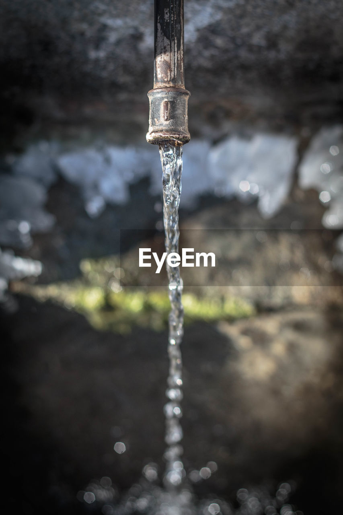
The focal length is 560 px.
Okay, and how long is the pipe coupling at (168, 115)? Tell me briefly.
Probably 0.038 m.
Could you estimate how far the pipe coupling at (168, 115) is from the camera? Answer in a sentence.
It's 0.380 m away.
